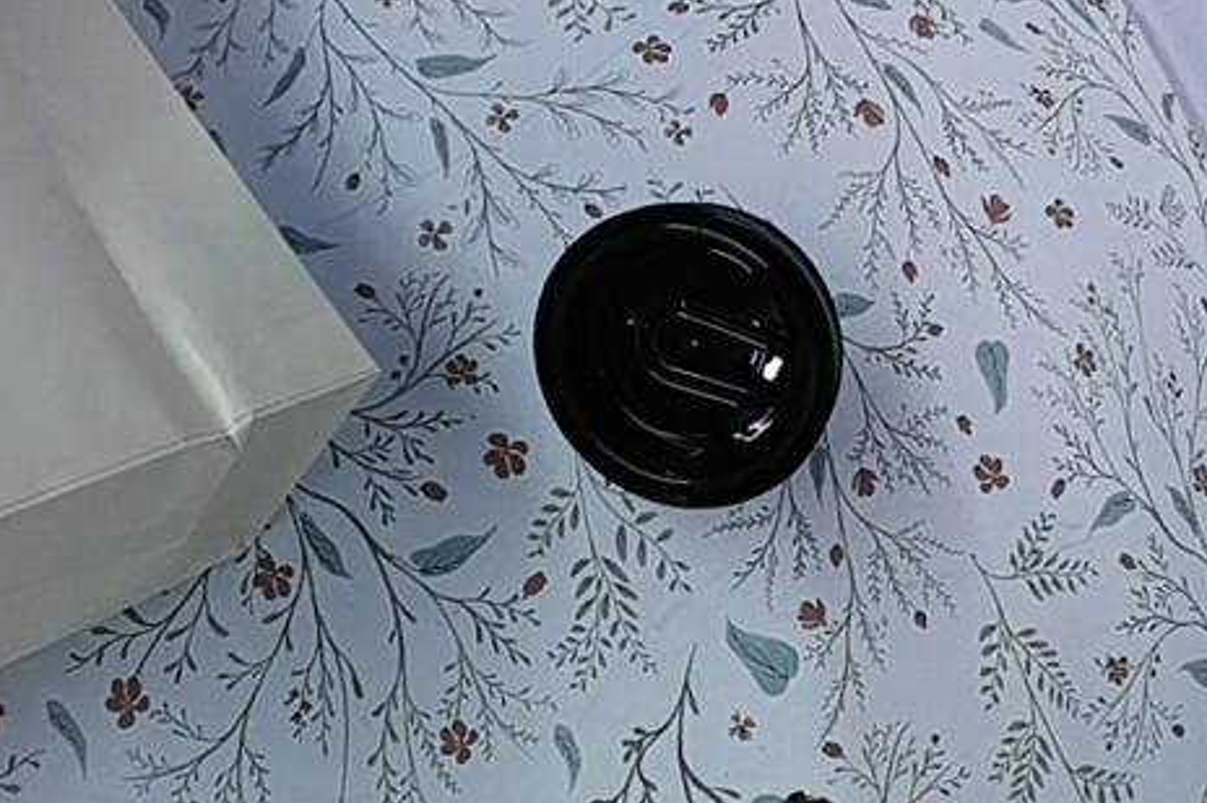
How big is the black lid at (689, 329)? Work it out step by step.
Physical size ≈ 8.7 cm
Edges: (689, 206), (689, 505)
Size in pixels = 505 − 206 = 299 px
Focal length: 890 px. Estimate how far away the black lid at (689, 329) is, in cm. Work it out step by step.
Depth = focal length × physical size ÷ size in pixels = 890 × 8.7 ÷ 299 = 25.9 cm
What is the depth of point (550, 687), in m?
0.302
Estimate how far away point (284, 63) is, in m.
0.370
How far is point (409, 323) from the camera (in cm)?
33.7
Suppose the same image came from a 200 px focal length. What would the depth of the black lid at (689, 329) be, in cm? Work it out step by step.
Depth = focal length × physical size ÷ size in pixels = 200 × 8.7 ÷ 299 = 5.8 cm
